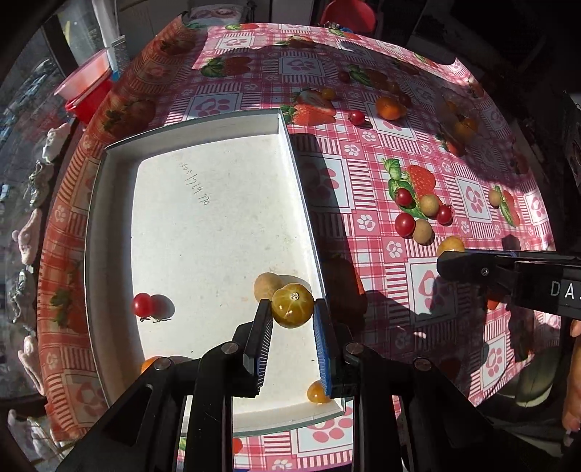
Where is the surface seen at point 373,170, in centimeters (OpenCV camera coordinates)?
(9.3, -8.9, 23.7)

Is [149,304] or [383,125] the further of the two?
[383,125]

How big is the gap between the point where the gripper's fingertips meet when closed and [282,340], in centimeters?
6.5

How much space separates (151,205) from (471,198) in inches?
16.25

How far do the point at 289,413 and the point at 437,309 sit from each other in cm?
18.3

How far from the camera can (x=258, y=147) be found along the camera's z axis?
22.3 centimetres

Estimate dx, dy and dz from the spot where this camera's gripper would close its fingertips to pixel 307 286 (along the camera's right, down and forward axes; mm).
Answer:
(12, -1, 62)

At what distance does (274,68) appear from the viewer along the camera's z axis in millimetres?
278

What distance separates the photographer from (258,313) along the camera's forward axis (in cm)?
10.2

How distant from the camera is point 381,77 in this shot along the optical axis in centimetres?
30.4

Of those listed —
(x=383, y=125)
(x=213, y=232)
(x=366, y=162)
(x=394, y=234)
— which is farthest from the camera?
(x=383, y=125)

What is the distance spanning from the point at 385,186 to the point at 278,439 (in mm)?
286

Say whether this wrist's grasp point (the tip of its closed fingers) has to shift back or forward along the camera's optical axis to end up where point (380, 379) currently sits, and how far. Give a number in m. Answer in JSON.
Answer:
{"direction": "back", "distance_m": 0.071}

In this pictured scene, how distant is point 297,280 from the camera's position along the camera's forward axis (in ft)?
0.63

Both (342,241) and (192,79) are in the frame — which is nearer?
(342,241)

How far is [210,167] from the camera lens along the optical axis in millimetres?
210

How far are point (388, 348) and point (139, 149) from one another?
338mm

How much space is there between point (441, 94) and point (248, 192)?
0.36m

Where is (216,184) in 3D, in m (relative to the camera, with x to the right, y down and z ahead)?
(-0.075, -0.062, 0.205)

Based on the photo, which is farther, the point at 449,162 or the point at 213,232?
the point at 449,162

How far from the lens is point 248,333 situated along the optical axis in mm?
91

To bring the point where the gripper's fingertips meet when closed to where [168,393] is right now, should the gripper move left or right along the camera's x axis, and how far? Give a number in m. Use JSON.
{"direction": "left", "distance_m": 0.040}

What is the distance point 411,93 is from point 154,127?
0.44 meters

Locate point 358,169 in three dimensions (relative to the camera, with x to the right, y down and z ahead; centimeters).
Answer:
(7.4, -8.8, 23.4)

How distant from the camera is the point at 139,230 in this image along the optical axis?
7.25 inches

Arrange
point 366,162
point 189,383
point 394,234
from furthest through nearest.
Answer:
point 366,162
point 394,234
point 189,383

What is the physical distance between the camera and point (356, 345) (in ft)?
0.26
